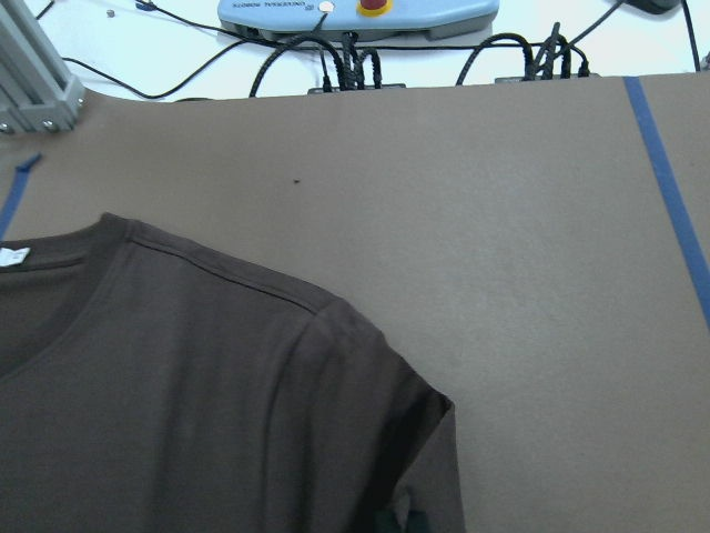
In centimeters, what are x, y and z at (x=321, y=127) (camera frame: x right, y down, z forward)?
(-2.3, -9.2, 34.2)

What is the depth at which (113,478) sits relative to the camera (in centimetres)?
23.5

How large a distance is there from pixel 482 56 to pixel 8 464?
1.637 ft

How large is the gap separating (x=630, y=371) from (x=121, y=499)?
9.46 inches

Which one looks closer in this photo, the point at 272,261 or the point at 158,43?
the point at 272,261

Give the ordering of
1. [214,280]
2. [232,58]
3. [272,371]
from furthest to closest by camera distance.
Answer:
[232,58] → [214,280] → [272,371]

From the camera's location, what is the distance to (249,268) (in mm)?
288

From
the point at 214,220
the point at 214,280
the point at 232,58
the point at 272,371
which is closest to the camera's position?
the point at 272,371

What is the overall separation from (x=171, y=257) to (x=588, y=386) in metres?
0.23

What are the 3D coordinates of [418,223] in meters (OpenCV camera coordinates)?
(0.036, -0.024, 0.294)

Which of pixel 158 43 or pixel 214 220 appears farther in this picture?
pixel 158 43

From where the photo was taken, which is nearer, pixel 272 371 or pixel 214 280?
pixel 272 371

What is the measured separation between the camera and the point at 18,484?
0.777 ft

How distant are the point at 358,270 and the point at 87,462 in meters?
0.16

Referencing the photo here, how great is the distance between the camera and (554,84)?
1.127 feet

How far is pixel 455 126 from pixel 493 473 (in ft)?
0.69

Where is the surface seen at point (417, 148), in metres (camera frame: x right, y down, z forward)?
(0.039, -0.074, 0.325)

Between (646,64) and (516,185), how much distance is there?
0.30 metres

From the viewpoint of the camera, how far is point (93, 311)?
282 mm

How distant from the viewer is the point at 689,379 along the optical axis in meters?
0.24

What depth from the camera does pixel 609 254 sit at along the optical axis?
273 mm

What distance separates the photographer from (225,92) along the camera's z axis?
0.53 m

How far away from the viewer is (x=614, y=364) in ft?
0.79
